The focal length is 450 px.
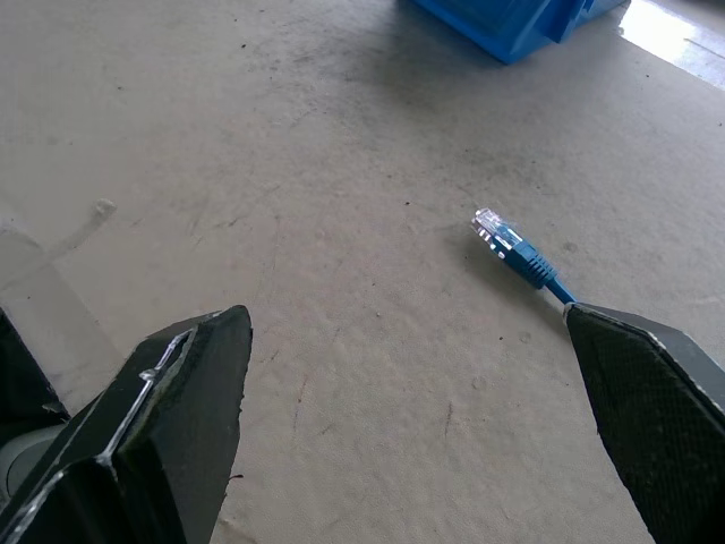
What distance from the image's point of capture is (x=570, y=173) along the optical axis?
0.229m

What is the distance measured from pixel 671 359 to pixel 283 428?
0.399 feet

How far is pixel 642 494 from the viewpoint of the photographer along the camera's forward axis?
7.3 cm

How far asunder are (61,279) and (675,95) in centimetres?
34.9

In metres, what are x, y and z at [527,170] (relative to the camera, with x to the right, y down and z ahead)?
(0.087, -0.052, 0.227)

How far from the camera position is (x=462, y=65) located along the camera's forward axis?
268mm

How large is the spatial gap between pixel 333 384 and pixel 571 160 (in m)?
0.173

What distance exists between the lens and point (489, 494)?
148 mm

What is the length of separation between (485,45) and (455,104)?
59mm

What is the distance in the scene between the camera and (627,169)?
23.4 centimetres

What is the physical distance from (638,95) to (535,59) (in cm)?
6.6

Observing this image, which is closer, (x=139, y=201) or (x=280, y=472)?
(x=280, y=472)

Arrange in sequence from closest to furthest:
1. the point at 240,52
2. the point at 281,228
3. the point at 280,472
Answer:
the point at 280,472 < the point at 281,228 < the point at 240,52

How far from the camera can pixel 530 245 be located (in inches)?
7.53

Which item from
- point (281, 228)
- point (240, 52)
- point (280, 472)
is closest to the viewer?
point (280, 472)

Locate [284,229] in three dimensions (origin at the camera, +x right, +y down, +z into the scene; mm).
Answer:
(-32, -19, 198)

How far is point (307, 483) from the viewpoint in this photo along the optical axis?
14.7cm

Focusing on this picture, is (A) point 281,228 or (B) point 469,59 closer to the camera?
(A) point 281,228

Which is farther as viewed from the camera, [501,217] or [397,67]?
[397,67]

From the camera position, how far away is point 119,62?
0.816 ft

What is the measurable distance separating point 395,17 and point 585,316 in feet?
0.871

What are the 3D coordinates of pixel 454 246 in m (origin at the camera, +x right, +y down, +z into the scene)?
(0.043, -0.012, 0.199)

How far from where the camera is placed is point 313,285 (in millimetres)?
185
